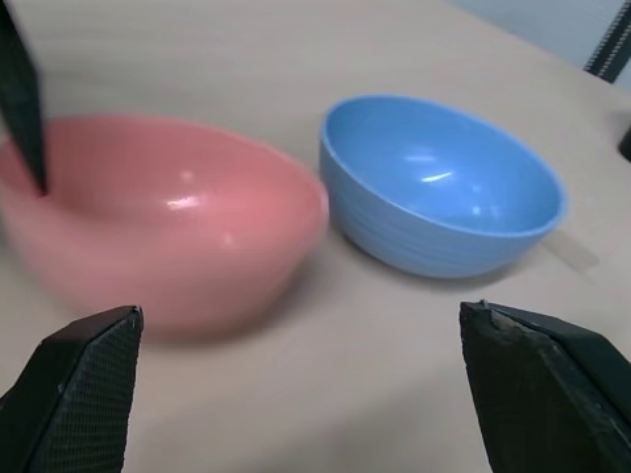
I need the width of the blue bowl at <436, 191>. Report lengths in millimeters. Reply in plain English. About 108 millimetres, judging by the image.
I want the one farther from the camera, the pink bowl at <181, 219> or the blue bowl at <436, 191>. Reply in plain English. The blue bowl is the more distant one.
